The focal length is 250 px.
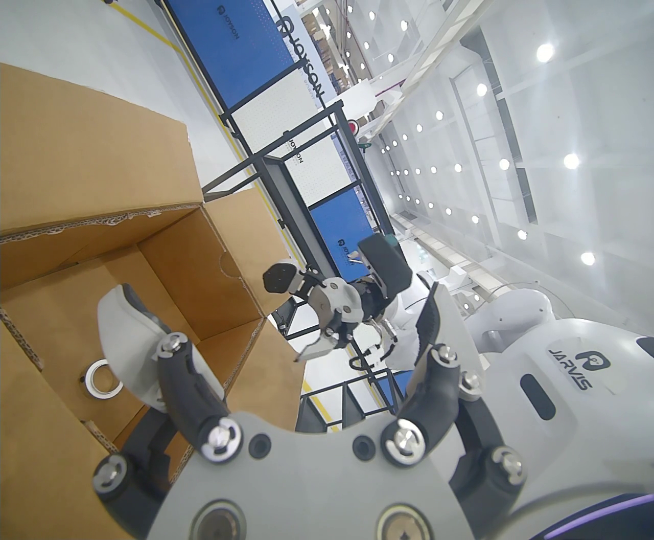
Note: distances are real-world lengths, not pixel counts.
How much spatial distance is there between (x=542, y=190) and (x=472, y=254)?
2.148m

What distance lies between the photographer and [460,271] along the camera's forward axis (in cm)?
579.5

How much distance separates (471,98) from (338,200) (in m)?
3.747

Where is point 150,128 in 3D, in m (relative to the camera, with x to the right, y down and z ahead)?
(-0.199, -0.179, 0.288)

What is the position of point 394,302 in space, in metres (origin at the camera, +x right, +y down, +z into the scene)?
(0.114, 0.041, 0.343)

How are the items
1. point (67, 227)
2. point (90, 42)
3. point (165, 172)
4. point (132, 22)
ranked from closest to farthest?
point (67, 227)
point (165, 172)
point (90, 42)
point (132, 22)

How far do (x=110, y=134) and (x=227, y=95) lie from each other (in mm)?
3166

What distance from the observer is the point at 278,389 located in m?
0.376

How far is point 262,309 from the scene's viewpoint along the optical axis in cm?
44.5

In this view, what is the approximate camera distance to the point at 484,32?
3543mm

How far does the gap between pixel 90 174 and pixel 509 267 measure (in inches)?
258.48

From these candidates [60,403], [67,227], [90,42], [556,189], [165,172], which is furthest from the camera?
[556,189]

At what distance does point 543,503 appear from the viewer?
0.226m

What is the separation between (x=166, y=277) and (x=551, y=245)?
20.188ft

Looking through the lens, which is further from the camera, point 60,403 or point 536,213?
point 536,213

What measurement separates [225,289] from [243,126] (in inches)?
117.57

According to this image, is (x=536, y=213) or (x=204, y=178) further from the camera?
(x=536, y=213)

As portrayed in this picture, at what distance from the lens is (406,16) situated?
4.031 meters

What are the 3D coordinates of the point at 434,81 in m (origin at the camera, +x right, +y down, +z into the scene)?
(2.475, -3.919, 4.737)

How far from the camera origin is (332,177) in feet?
9.456

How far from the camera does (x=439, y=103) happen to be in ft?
16.088

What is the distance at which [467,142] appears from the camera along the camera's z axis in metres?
4.765

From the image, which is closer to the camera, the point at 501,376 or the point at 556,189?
the point at 501,376
